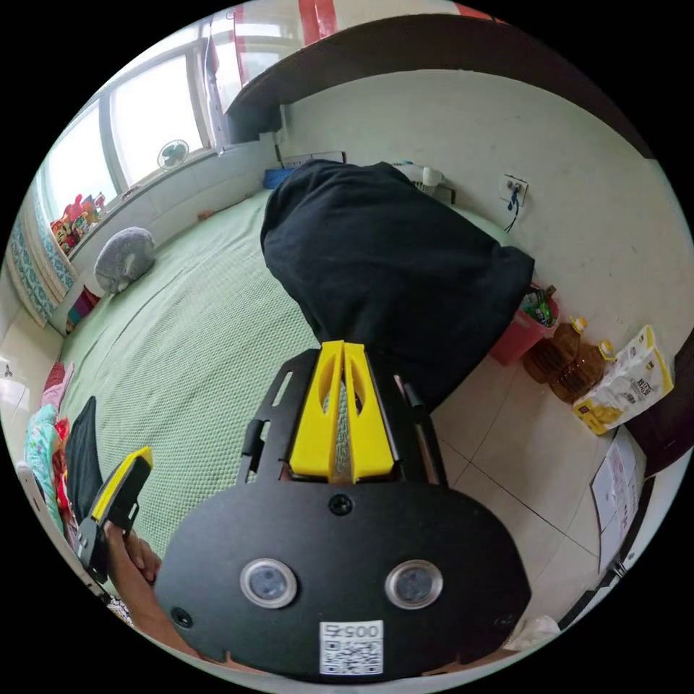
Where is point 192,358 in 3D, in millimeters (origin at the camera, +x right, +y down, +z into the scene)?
(-278, 17, 295)

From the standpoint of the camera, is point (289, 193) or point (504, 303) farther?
point (289, 193)

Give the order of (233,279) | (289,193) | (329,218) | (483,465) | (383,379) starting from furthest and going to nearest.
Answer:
(483,465) > (233,279) > (289,193) > (329,218) > (383,379)

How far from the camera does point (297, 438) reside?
0.066m

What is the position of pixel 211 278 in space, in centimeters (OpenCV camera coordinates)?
(-35.5, -18.0, 43.0)

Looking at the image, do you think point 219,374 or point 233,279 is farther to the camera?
point 233,279

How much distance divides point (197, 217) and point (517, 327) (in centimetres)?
184.8

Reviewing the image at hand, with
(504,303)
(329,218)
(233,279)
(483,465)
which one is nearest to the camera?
(504,303)

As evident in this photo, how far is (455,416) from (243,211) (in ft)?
4.351

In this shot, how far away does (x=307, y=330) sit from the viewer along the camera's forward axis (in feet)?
0.969

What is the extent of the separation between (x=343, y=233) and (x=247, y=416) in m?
0.242

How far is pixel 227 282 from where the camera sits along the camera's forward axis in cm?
40.1

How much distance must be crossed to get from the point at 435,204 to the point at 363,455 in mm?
268

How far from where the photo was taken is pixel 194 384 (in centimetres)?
26.7

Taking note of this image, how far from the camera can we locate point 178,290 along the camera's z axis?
0.427 m

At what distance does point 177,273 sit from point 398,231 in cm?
75.2

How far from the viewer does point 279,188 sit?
9.71 inches

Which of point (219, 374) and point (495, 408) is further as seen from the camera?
point (495, 408)

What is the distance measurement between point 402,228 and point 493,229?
58.8cm

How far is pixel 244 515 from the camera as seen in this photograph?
0.039 metres

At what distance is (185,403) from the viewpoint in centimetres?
25.0

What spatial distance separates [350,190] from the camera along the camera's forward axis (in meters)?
0.200

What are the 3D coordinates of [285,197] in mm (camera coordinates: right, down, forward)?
(-96, -226, 244)
